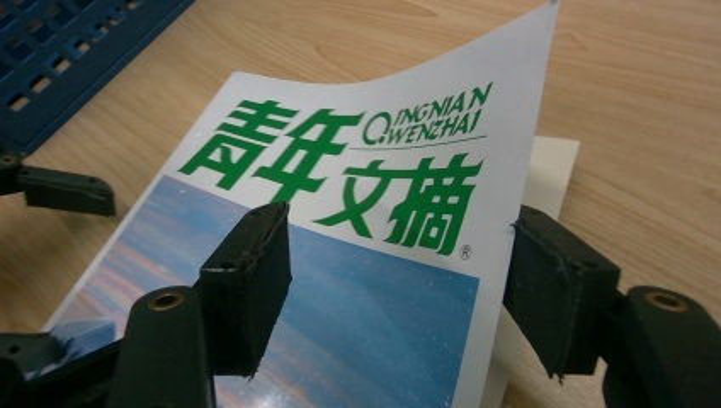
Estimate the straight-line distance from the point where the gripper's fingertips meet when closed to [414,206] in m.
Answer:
0.031

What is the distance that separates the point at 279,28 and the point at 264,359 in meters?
0.214

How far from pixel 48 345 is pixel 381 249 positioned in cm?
14.4

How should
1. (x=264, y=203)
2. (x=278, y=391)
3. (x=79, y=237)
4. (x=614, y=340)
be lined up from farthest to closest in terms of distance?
1. (x=79, y=237)
2. (x=264, y=203)
3. (x=278, y=391)
4. (x=614, y=340)

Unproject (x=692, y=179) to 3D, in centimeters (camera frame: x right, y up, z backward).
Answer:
(12.9, 1.0, -14.1)

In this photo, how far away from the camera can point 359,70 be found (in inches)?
8.38

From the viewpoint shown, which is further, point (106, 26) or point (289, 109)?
point (106, 26)

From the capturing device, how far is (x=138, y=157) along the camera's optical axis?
0.228m

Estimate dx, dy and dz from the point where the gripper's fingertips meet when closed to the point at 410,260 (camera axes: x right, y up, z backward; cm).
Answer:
(1.0, -1.2, -2.3)

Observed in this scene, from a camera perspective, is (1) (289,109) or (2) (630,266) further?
(1) (289,109)

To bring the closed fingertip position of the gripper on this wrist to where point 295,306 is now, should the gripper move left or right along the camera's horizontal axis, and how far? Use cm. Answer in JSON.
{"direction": "left", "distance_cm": 3.3}

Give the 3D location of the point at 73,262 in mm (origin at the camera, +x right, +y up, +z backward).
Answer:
(-158, -32, -202)

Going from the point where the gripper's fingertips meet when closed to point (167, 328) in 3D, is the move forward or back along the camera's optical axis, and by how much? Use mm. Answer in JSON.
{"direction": "back", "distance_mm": 52}

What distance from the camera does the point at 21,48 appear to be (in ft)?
0.811

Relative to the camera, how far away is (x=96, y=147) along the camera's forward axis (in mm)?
244

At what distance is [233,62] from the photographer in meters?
0.247

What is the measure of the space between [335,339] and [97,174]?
197mm

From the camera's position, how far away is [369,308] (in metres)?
0.132

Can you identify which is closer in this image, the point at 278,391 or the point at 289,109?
the point at 278,391

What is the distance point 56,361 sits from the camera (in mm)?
156

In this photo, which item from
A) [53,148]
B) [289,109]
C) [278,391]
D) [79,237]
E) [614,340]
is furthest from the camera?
[53,148]

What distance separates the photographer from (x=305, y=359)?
0.427 feet

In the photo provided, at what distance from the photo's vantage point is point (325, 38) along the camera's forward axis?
0.767ft

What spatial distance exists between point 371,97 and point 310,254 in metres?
0.082

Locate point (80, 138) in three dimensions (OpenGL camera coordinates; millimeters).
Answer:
(-192, 46, -253)

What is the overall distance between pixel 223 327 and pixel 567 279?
66 mm
